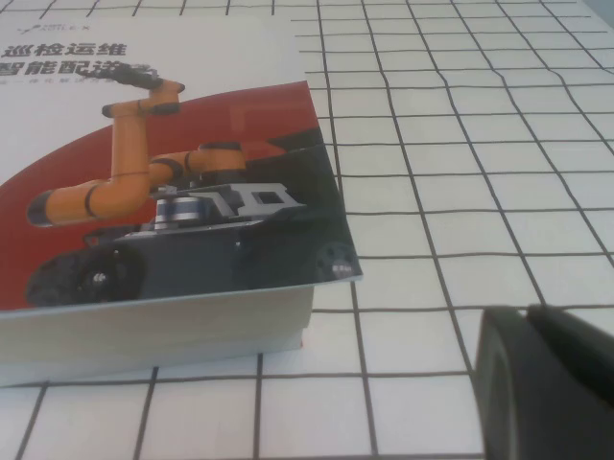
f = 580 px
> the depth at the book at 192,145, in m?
0.308 m
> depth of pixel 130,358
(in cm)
26.1 cm
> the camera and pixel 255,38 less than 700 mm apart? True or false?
true
